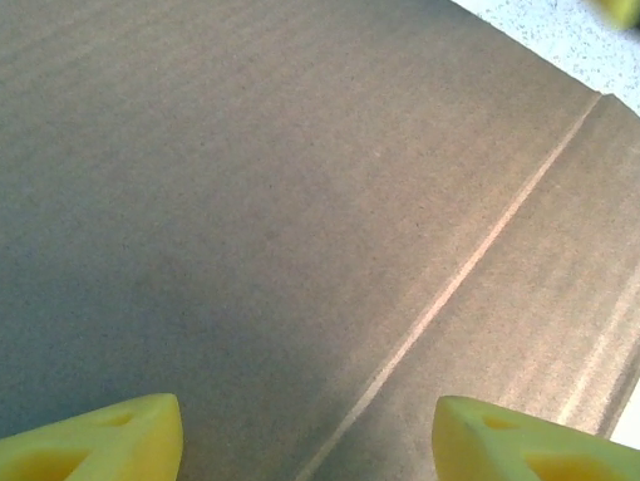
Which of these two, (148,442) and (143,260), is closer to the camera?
(148,442)

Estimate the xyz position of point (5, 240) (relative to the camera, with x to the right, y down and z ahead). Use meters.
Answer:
(-0.074, 0.000, 0.111)

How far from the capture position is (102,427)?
2.94 inches

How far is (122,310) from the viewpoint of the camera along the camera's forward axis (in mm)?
111

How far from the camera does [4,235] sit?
0.112 m

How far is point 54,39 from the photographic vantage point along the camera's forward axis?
14.5cm

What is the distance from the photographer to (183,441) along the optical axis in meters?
0.100

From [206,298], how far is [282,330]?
0.79 inches

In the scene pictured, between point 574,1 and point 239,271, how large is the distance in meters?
0.396

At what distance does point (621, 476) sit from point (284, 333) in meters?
0.072

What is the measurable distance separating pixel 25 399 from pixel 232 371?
0.140 ft

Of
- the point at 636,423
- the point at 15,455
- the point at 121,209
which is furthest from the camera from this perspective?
the point at 636,423

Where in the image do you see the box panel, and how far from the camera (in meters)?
(212, 191), 0.132 meters

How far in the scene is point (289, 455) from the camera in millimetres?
104

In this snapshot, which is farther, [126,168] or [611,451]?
[126,168]

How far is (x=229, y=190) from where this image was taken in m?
0.134

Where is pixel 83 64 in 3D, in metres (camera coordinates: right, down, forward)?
(-0.071, -0.053, 0.143)

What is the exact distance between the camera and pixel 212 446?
3.99 inches
